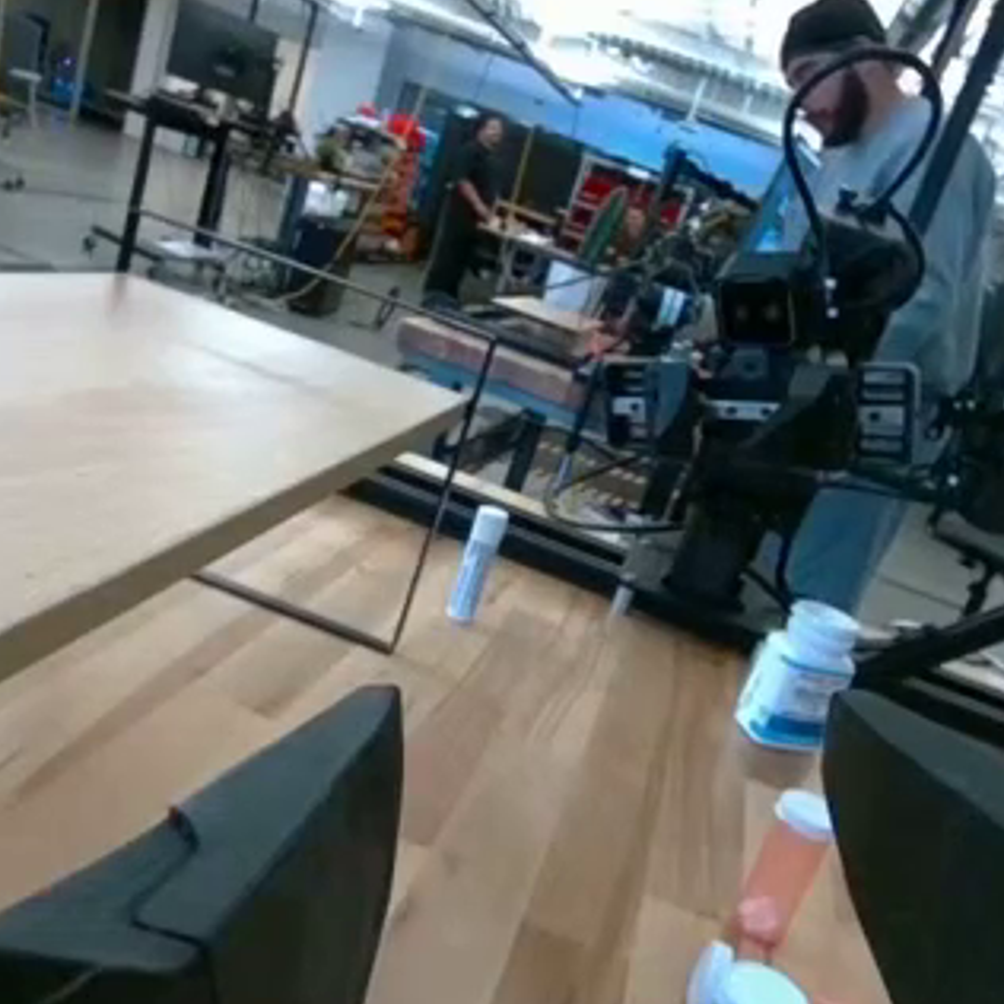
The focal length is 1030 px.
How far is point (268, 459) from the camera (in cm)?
31.4
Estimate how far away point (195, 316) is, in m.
0.464
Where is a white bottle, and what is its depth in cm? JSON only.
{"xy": [805, 665], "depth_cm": 59.0}
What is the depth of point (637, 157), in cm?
391.1
